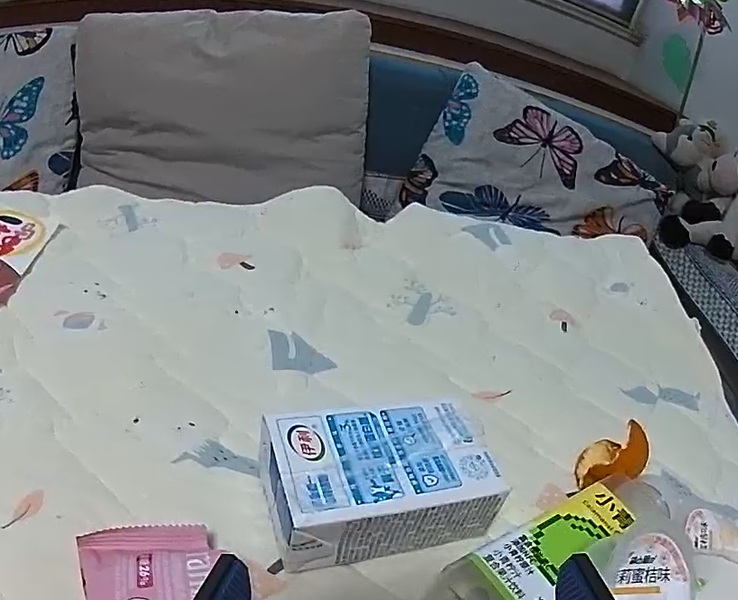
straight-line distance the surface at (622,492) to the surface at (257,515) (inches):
7.5
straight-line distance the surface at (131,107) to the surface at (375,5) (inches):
35.9
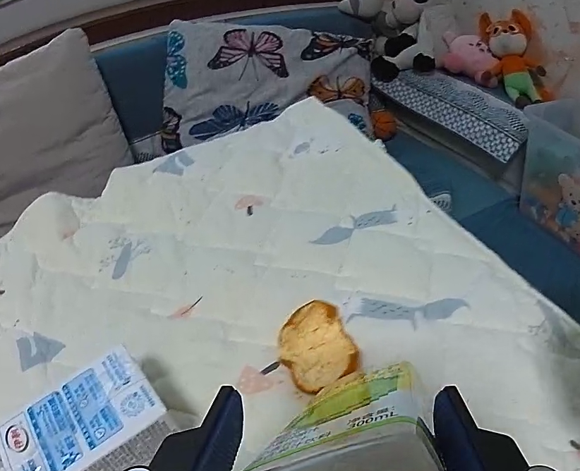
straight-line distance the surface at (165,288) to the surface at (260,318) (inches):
3.5
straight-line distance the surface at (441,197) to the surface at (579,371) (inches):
29.1
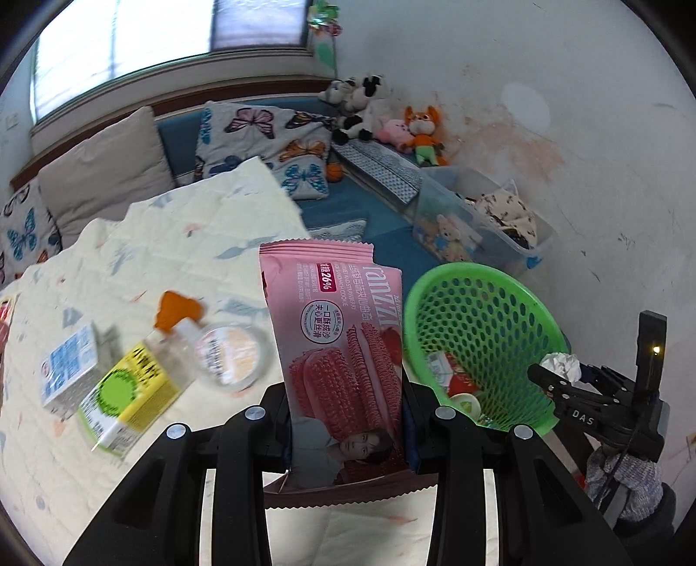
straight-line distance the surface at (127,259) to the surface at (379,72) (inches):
52.6
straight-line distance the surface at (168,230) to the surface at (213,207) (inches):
3.4
